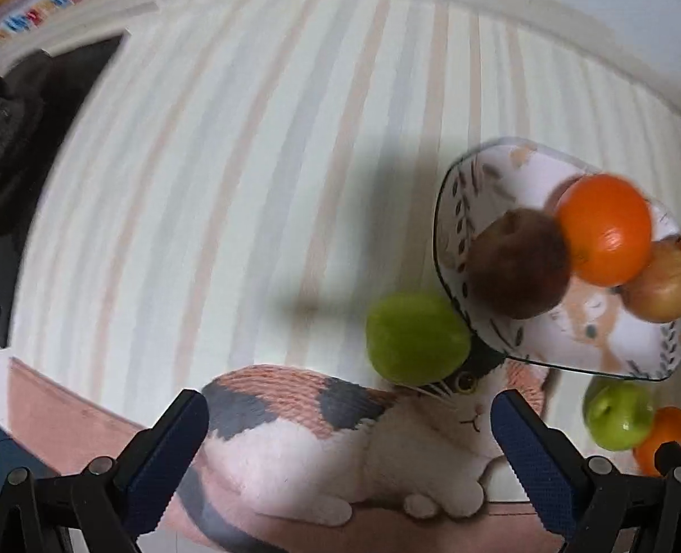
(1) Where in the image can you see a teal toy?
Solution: not in this picture
(2) What is the distance between the camera and the striped mat near [346, 449] in inches?
Solution: 8.1 in
(3) Is the oval patterned ceramic plate near [450, 207] less than 4 in from the camera? Write 1 for yes and 0 for no.
Solution: 0
(4) Give a pixel on a round green apple, and its distance along the optical axis in inches.
Solution: [417, 339], 6.8 in
